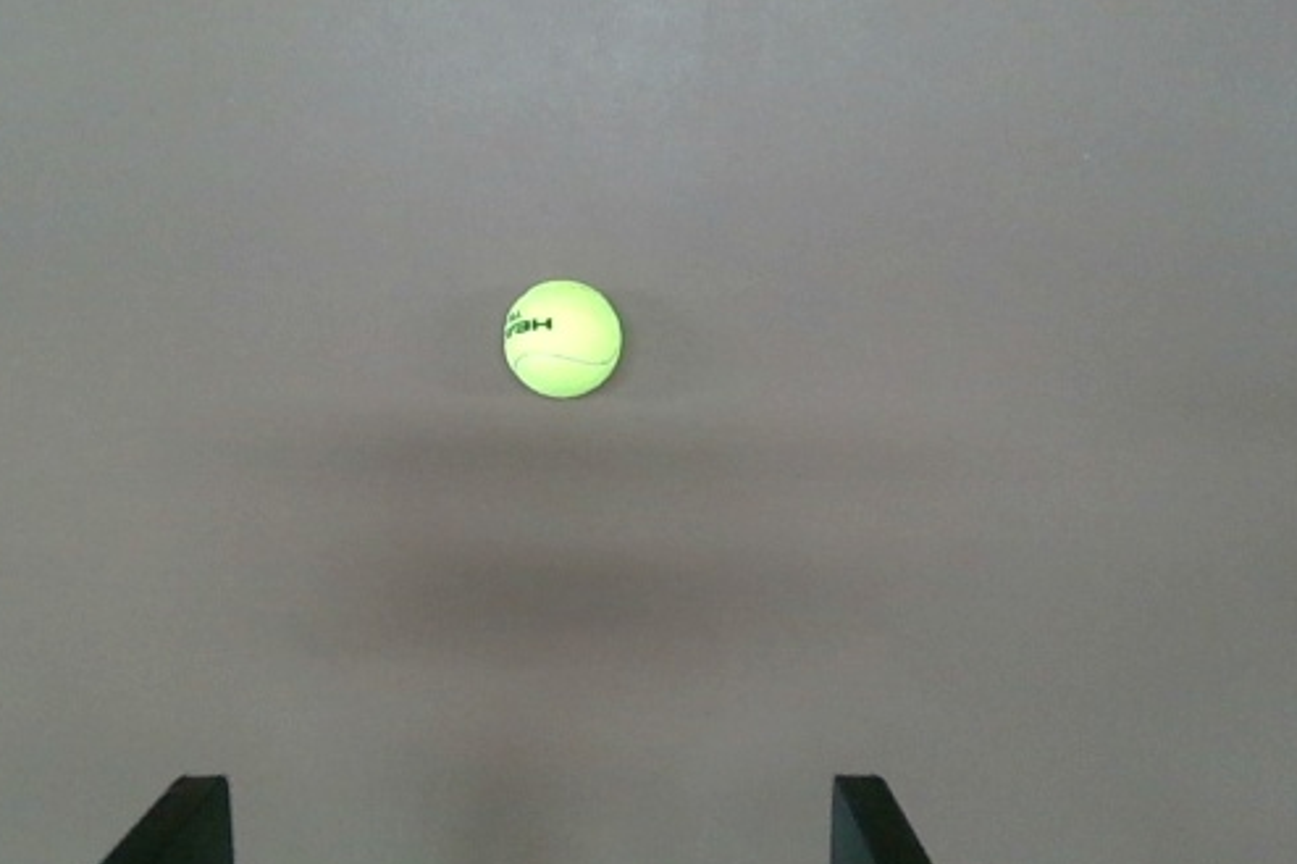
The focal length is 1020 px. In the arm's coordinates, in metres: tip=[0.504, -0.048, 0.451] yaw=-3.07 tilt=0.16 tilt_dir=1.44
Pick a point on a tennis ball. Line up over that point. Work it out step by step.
Tennis ball: at (565, 324)
Where the gripper would land: (602, 342)
Gap right in the picture ≈ -0.020 m
Gap up in the picture ≈ 0.010 m
Picture right, in the arm's axes = (cos(yaw), sin(yaw)) = (cos(-3.07), sin(-3.07)) = (-0.997, -0.072)
Picture up, in the arm's axes = (-sin(yaw), cos(yaw)) = (0.072, -0.997)
Move = gap right · picture right + gap up · picture up = -0.020 · (-0.997, -0.072) + 0.010 · (0.072, -0.997) = (0.021, -0.009) m
Target = tip + move = (0.504, -0.048) + (0.021, -0.009) = (0.525, -0.057) m
Length of the move = √(0.021² + (-0.009)²) = 0.023 m
Lined up already (within 0.02 m)? 0.023 ≥ 0.02, so no
